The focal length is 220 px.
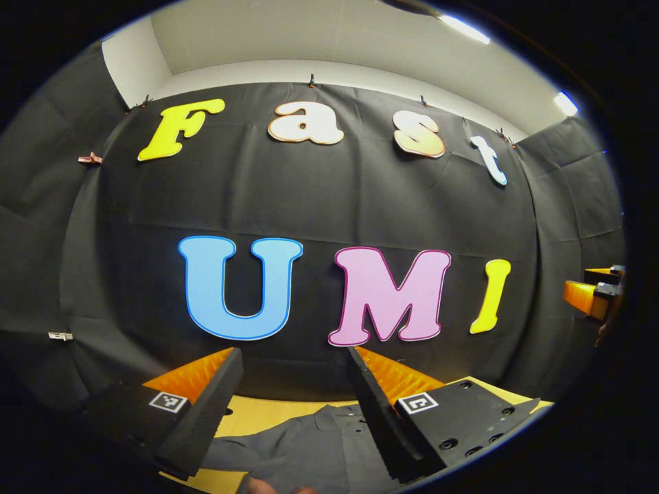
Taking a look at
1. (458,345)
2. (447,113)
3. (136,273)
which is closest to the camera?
(136,273)

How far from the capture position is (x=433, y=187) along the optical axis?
628mm

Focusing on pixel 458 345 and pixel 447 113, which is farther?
pixel 447 113

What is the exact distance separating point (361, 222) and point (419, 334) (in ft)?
1.356

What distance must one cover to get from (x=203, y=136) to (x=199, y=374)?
74.2 cm

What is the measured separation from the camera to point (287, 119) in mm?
594

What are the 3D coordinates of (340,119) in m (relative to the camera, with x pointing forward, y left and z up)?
(0.622, -0.053, 0.485)

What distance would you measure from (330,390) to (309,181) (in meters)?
0.721

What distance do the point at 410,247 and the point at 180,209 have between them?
0.658 meters

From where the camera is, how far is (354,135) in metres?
0.614

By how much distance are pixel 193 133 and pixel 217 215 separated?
371 millimetres

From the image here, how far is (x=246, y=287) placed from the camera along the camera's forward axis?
51.7 centimetres

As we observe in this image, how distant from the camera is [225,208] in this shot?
0.530 metres

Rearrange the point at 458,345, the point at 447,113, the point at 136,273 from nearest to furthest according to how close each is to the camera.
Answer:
the point at 136,273
the point at 458,345
the point at 447,113

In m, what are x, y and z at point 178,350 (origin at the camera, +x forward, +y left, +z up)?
(0.472, 0.440, -0.359)

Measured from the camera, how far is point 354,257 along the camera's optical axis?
21.98 inches

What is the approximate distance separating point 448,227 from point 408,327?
14.30 inches

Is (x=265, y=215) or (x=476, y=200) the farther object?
(x=476, y=200)

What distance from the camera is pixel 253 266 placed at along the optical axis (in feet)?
1.725

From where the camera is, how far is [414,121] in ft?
2.146

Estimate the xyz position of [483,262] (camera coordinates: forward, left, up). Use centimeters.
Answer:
(64.0, -55.3, -5.6)

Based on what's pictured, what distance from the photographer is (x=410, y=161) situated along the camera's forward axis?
0.628 metres
